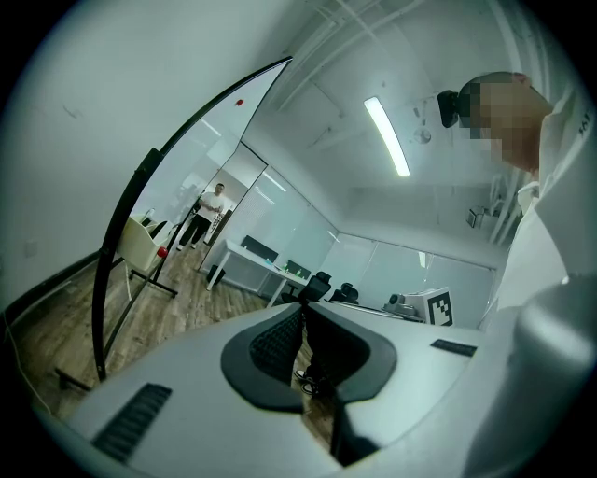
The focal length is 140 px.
### What's the additional depth of pixel (337, 294) compared with the board @ (201, 141)?
Approx. 1.87 metres.

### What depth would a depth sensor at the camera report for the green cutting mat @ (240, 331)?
Not in this picture.

